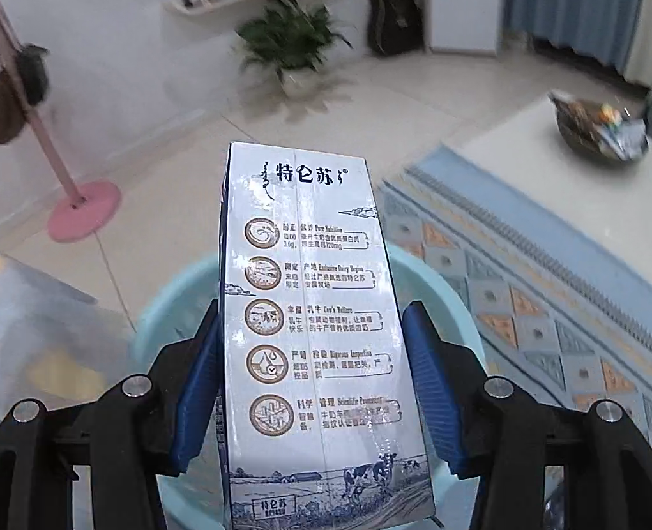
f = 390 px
Operator: Give me the range from the camera to the light blue basket at pixel (168, 313).
Robot: about 30.8 centimetres
Operator: What's the depth of the floor at pixel (194, 159) in this frame?
Robot: about 157.1 centimetres
Operator: What depth does the camera see the surface at (501, 73) at?
Robot: about 193.4 centimetres
Operator: The surface at (572, 427) closer than 9.8 centimetres to the lens? (Y/N)
Robot: Y
Operator: Is the surface at (306, 397) or is the surface at (174, 133) the farther one from the camera?
Robot: the surface at (174, 133)
Operator: Estimate the camera's range to the surface at (449, 426).
Robot: about 7.5 centimetres
Operator: Along the viewing direction, how far away is the surface at (304, 11)?
Robot: about 170.5 centimetres
Operator: What is the Euclidean distance between the surface at (304, 301) and the surface at (572, 427)?
Robot: about 7.5 centimetres
